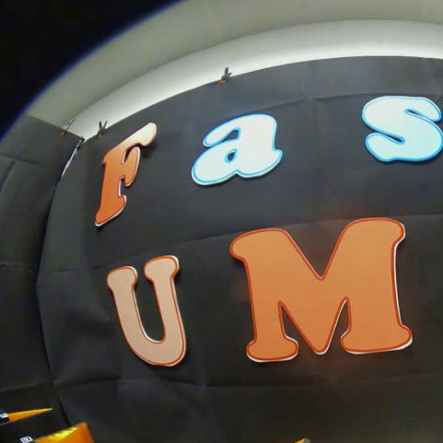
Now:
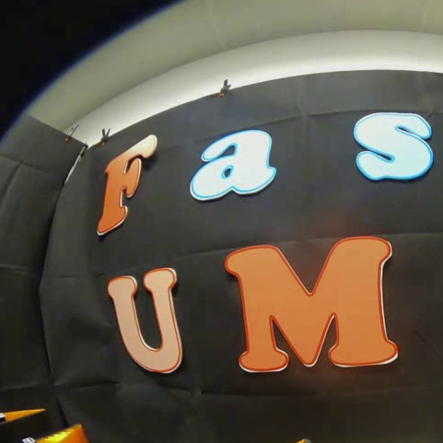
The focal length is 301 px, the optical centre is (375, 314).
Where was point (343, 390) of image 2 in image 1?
[356, 378]
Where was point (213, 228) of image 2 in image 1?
[217, 213]
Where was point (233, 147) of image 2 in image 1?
[236, 131]
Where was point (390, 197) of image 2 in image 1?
[401, 179]
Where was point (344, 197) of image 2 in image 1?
[354, 179]
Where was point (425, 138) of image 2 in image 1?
[435, 121]
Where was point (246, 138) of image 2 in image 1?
[250, 122]
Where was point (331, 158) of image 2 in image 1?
[339, 141]
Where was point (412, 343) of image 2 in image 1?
[426, 328]
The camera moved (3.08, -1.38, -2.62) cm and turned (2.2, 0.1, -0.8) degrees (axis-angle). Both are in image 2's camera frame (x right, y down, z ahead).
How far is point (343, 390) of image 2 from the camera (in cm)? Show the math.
Same point in image 1: (356, 378)
Lens distortion: too large to triangulate
Depth by eye ≈ 73.5 cm
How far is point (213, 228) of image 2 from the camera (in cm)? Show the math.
Same point in image 1: (217, 213)
Lens distortion: too large to triangulate
Depth by eye ≈ 71.1 cm
